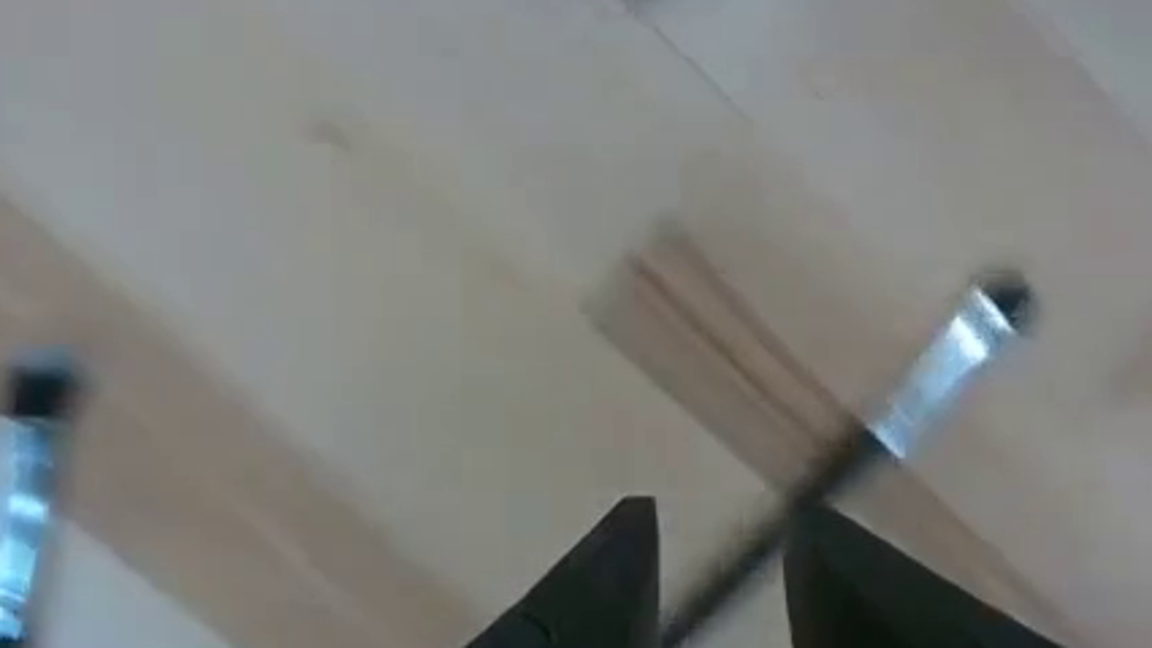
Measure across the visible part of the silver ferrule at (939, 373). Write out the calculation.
Real span ≈ 3.1 cm
Opposite edges: (880, 441), (998, 307)
Span in the image = sqrt((998 - 880)^2 + (441 - 307)^2) = 179 px
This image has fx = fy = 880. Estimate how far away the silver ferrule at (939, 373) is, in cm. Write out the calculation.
Distance from the camera = focal length * real span / span in the image = 880 * 3.1 / 179 = 15.2 cm
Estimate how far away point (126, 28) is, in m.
0.14
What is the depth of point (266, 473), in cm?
15.8
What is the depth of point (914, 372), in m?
0.15
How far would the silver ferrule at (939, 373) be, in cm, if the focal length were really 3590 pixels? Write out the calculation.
Distance from the camera = focal length * real span / span in the image = 3590 * 3.1 / 179 = 62.2 cm
